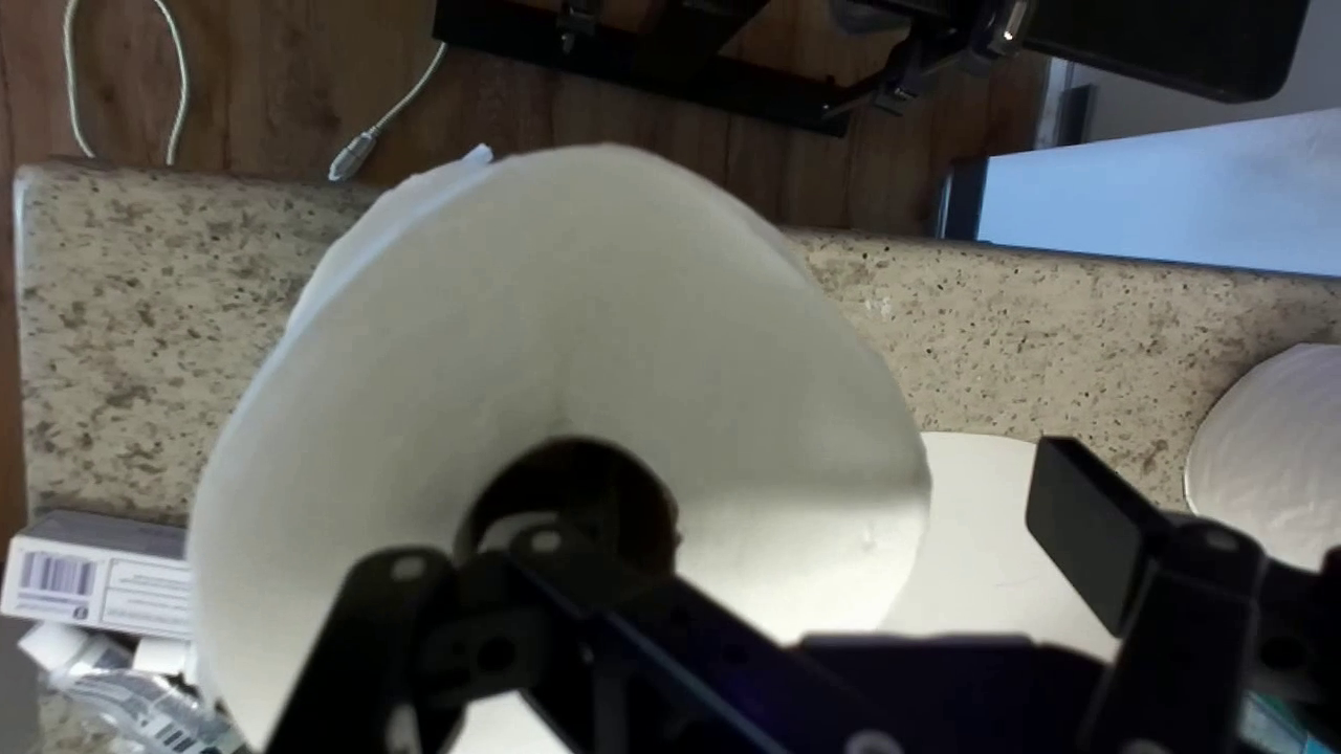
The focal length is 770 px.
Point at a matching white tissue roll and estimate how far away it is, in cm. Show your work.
Pixel: (556, 296)
Edges: (200, 483), (874, 352)
Apparent size = √((874 - 200)² + (483 - 352)²) = 687 px
True size ≈ 11.6 cm
Depth = focal length · true size / apparent size = 770 · 11.6 / 687 = 13.0 cm
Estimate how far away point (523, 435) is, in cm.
13.3
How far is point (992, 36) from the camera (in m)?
0.38
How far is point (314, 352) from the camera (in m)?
0.12
